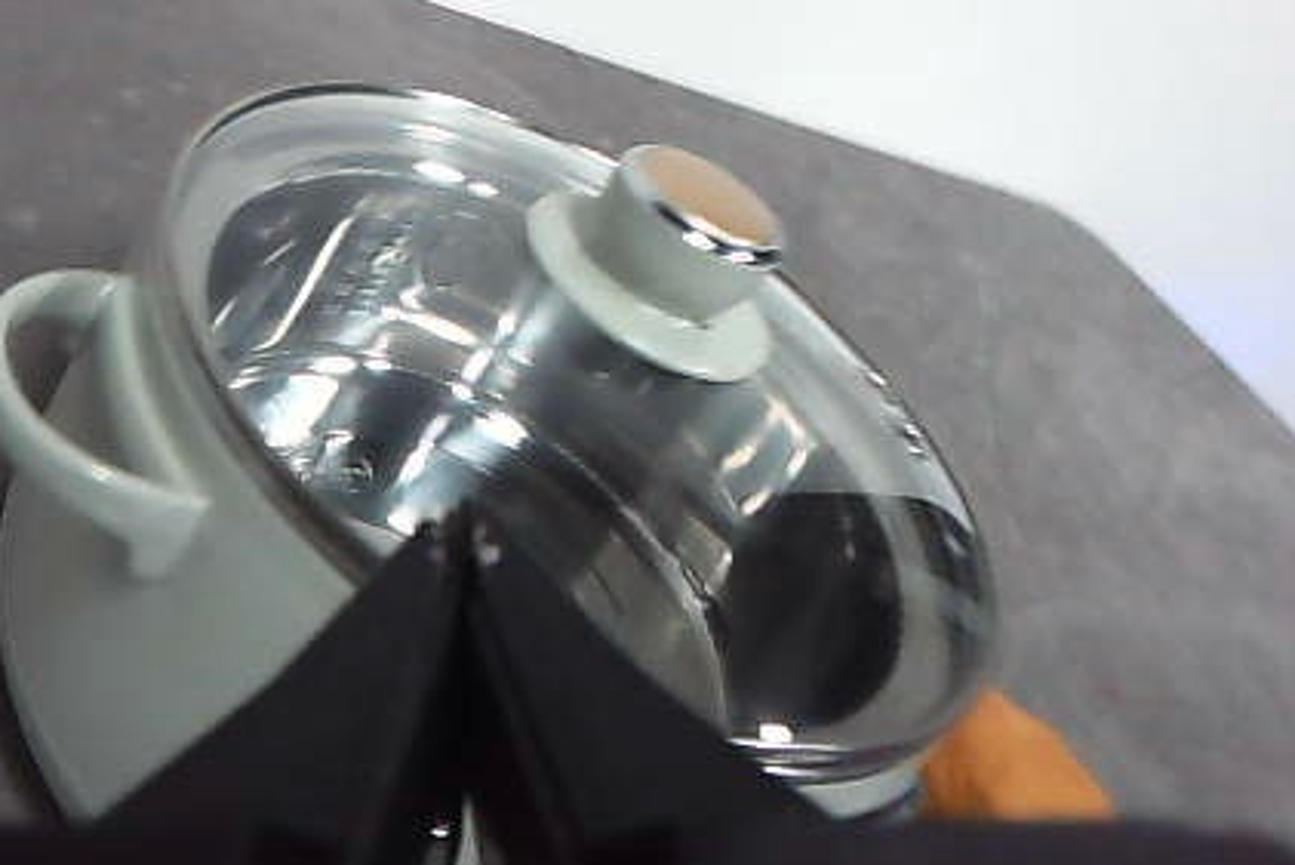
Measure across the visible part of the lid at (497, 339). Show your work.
True size ≈ 24.2 cm
Edges: (176, 173), (987, 593)
Apparent size = √((987 - 176)² + (593 - 173)²) = 913 px
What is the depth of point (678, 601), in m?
0.457
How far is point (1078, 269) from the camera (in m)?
1.090
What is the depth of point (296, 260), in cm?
40.7
